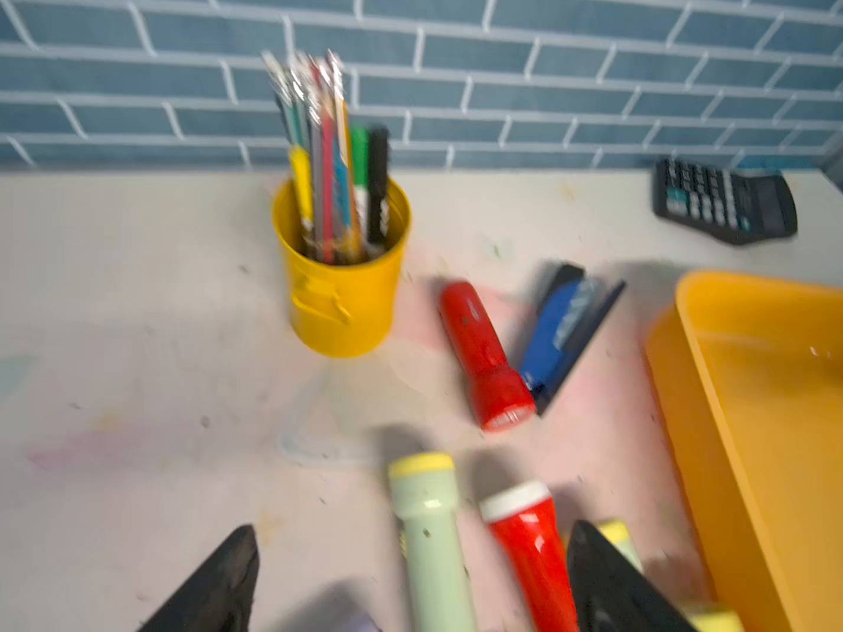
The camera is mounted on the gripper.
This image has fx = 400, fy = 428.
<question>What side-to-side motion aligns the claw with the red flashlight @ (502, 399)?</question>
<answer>Just about 2.6 inches to the right.</answer>
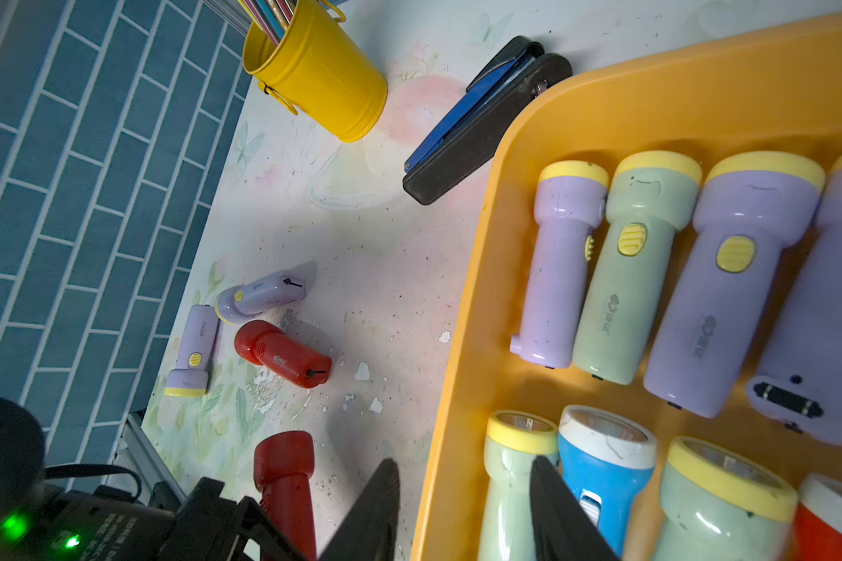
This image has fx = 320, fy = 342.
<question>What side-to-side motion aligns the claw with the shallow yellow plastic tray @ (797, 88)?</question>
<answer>Just about 6.2 inches to the right.</answer>
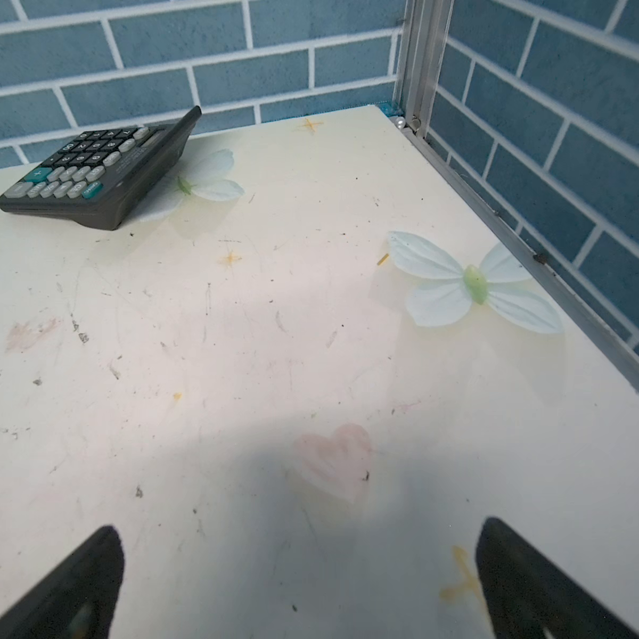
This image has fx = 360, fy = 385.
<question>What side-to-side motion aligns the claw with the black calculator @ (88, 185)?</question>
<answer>Just about 6.3 inches to the left.</answer>
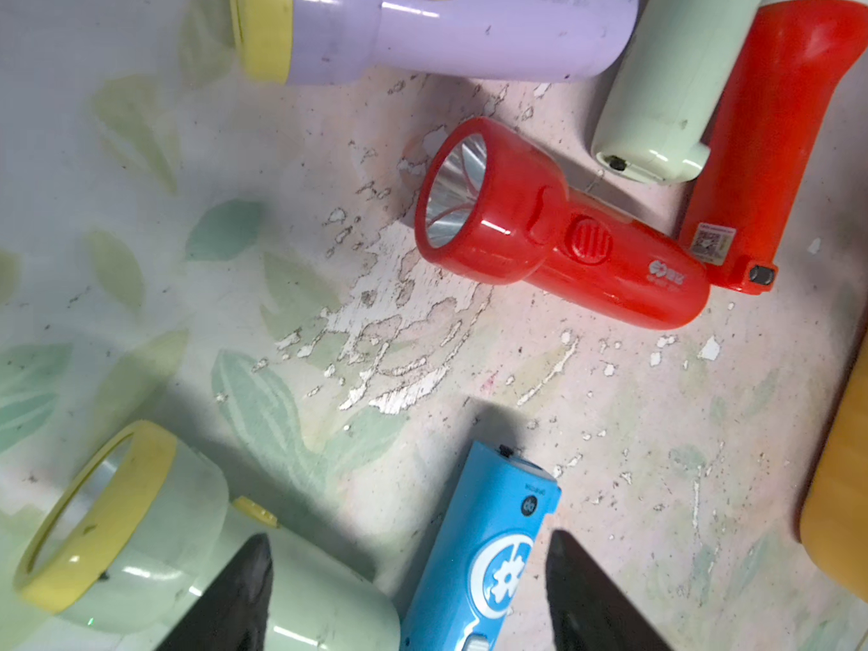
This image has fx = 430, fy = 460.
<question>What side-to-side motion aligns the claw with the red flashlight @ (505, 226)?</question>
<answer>Just about 1.1 inches to the right.</answer>
